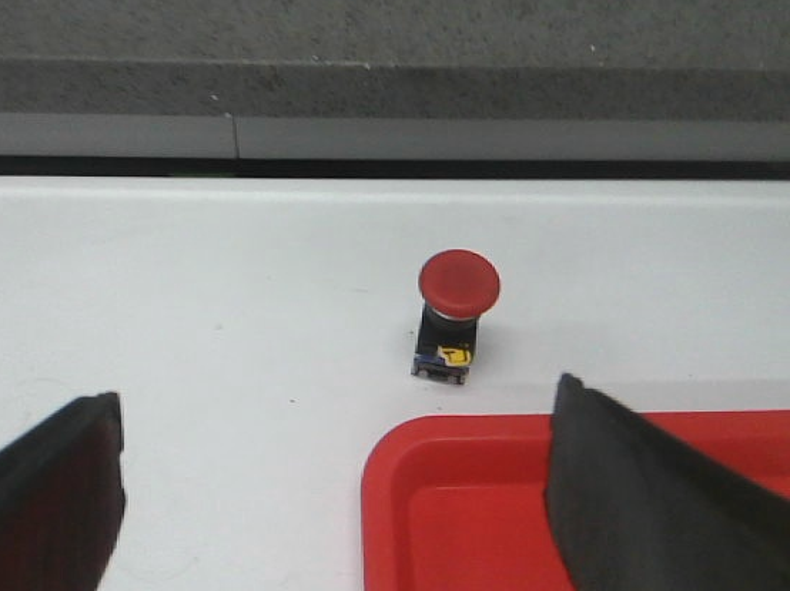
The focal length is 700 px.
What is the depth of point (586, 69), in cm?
38.8
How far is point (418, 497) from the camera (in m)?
0.339
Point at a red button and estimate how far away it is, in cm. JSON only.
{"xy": [458, 284], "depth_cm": 33.1}
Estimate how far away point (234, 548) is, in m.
0.327
